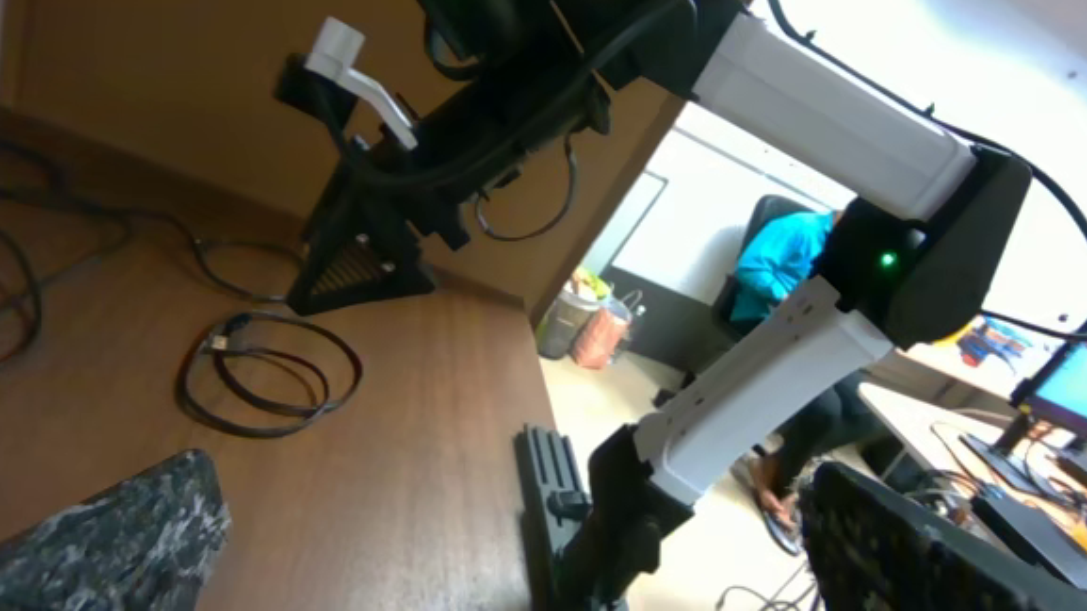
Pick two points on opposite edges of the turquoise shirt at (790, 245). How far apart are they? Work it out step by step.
Physical size ≈ 49.0 cm
Endpoints: (735, 301), (823, 213)
Size in pixels = √((823 - 735)² + (301 - 213)²) = 124 px
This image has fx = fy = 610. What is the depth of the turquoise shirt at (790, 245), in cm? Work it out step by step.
Depth = focal length · physical size / size in pixels = 610 · 49.0 / 124 = 241.0 cm
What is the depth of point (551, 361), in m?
2.75
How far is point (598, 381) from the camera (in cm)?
280.1
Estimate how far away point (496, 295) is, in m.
1.02
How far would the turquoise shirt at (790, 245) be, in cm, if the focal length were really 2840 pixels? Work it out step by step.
Depth = focal length · physical size / size in pixels = 2840 · 49.0 / 124 = 1122.3 cm
